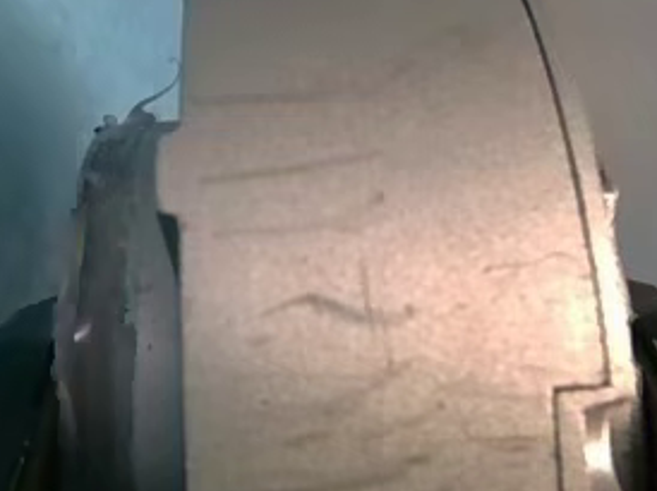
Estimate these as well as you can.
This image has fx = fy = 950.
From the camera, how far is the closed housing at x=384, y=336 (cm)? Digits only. 6.7
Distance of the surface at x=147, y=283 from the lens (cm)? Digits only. 7.5
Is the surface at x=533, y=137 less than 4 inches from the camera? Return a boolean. true
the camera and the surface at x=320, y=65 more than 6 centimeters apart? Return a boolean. true
